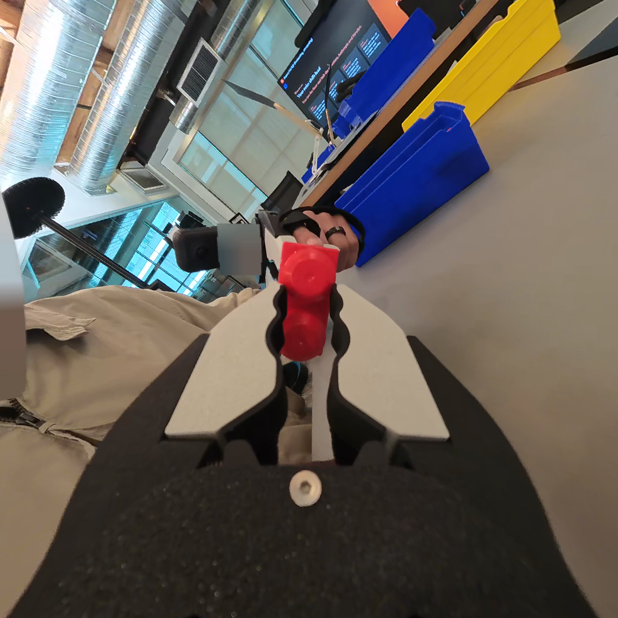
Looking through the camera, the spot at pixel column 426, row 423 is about 6.5 cm away.
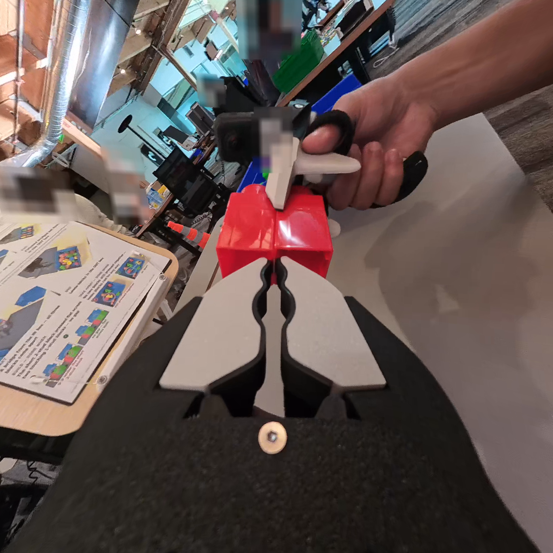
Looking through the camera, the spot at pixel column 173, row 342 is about 7.5 cm away.
